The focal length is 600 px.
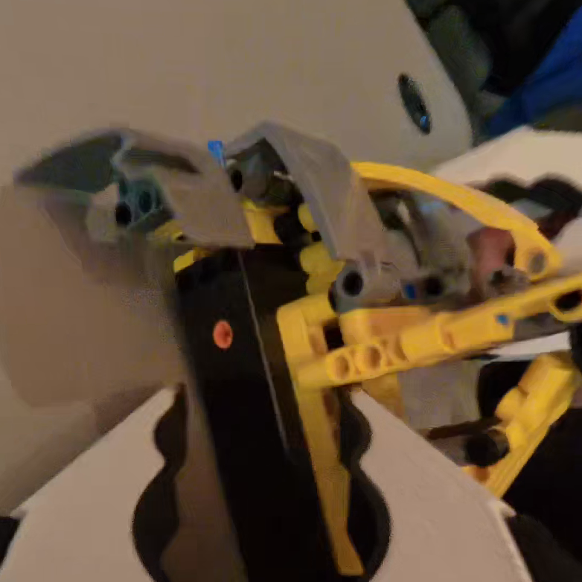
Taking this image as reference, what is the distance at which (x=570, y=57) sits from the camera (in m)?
1.938

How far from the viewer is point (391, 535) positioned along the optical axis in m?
0.084

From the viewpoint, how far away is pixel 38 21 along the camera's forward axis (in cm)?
17.8

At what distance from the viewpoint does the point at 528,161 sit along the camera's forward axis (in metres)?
0.250

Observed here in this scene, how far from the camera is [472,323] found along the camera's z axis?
13.2cm

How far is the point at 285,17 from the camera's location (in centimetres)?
29.2
